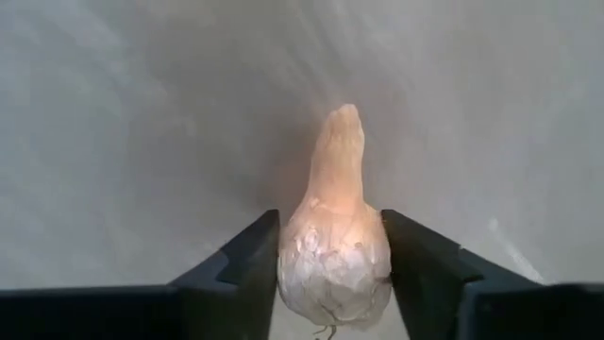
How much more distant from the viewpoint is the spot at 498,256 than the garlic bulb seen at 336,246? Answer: 0.063 m
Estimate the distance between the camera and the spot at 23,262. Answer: 0.115 m
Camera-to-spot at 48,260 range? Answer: 0.116 m
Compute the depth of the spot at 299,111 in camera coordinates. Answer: 0.112 m
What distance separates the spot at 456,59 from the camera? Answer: 0.115 m
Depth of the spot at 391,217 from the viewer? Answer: 0.098 m
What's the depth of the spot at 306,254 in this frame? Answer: 0.089 m
